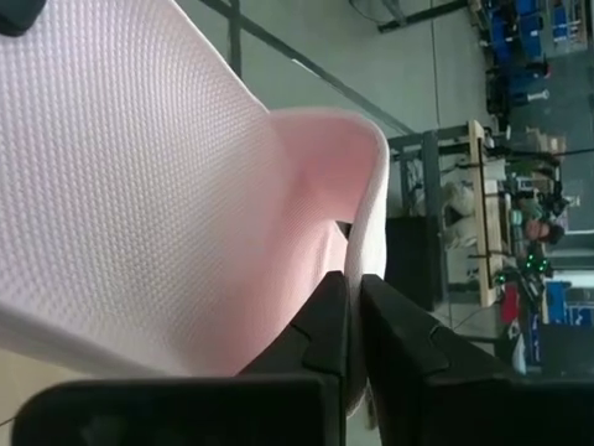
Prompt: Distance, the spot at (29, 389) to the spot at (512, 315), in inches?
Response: 120.5 in

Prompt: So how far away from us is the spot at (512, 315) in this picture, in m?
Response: 2.790 m

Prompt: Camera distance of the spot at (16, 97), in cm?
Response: 12.5 cm

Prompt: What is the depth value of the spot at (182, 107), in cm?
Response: 17.3 cm

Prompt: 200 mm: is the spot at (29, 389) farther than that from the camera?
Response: yes

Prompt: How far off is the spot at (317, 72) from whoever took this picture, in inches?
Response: 101.2 in

